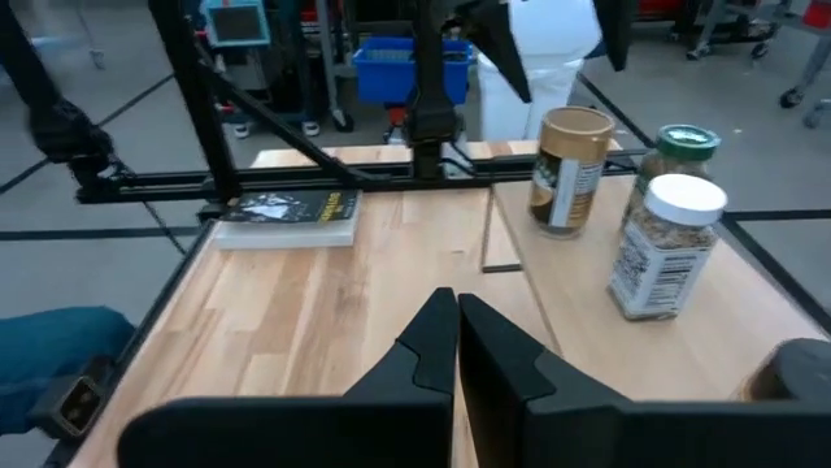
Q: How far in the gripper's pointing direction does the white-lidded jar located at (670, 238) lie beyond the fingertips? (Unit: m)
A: 0.164 m
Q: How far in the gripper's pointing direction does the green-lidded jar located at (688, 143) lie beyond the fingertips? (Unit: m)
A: 0.239 m
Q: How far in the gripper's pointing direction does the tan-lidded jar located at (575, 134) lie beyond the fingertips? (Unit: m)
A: 0.260 m
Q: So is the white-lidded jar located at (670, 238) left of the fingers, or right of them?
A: right
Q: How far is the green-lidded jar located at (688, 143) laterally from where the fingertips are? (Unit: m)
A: 0.202 m right
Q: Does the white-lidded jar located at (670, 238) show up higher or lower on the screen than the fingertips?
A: higher
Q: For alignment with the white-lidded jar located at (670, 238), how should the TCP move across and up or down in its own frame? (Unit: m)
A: 0.156 m right, 0.041 m down
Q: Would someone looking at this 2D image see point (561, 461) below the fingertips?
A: yes
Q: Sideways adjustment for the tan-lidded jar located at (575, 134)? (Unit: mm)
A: 119 mm right
